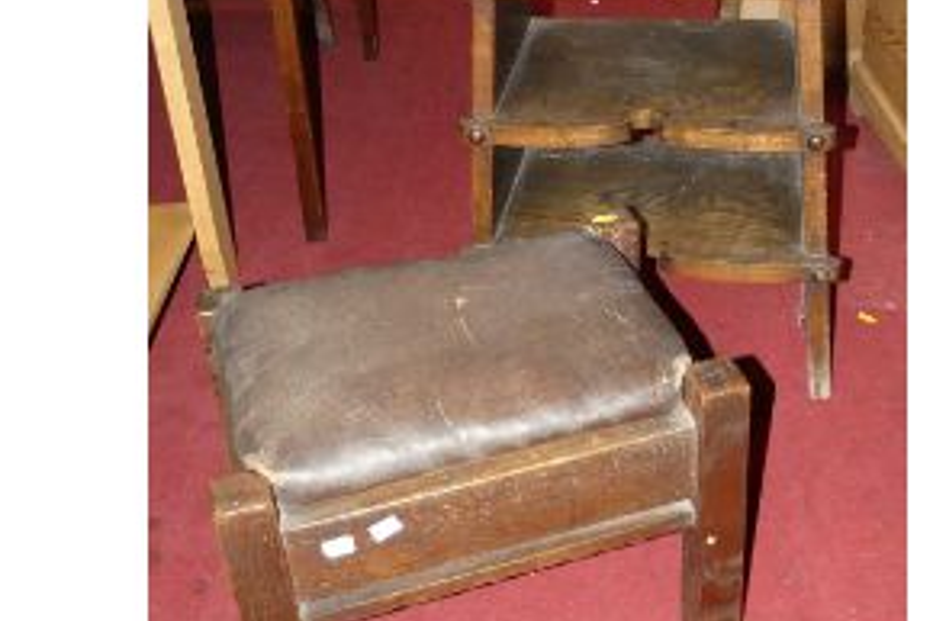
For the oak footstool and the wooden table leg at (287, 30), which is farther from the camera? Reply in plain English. The wooden table leg is the more distant one.
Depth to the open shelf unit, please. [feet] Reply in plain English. Roughly 7.2 ft from the viewpoint.
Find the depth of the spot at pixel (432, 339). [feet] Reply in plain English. About 5.8 ft.
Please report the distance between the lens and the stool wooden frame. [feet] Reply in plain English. Looks like 5.5 ft.
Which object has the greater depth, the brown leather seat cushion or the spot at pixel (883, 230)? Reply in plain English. The spot at pixel (883, 230) is the more distant one.
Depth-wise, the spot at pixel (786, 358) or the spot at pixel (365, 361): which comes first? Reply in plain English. The spot at pixel (365, 361).
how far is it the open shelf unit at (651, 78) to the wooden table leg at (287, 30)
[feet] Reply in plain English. Estimated: 1.6 ft.
